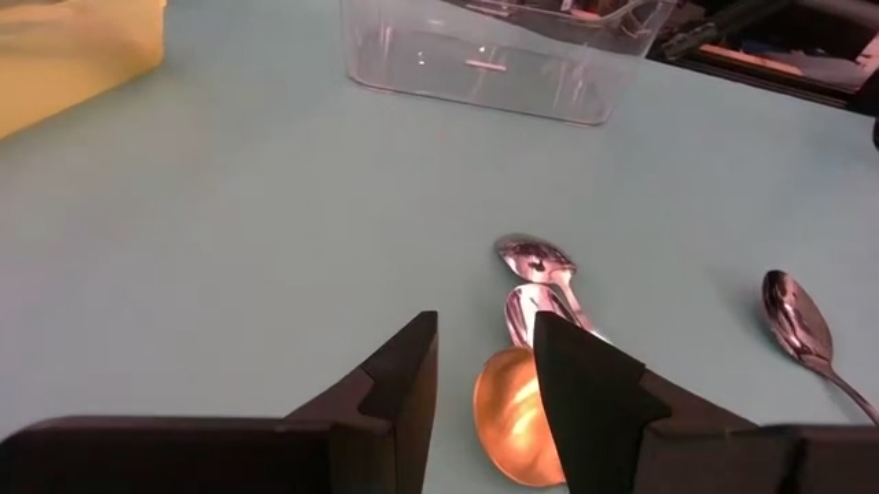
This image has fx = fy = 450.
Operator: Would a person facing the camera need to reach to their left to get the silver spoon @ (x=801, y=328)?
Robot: yes
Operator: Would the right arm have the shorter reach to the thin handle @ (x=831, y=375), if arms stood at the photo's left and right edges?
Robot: yes
